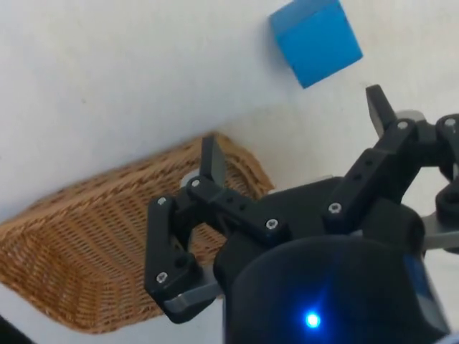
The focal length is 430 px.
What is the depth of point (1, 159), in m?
0.43
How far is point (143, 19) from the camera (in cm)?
35.0
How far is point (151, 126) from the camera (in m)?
0.41
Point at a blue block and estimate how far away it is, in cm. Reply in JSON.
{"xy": [315, 41], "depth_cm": 31.2}
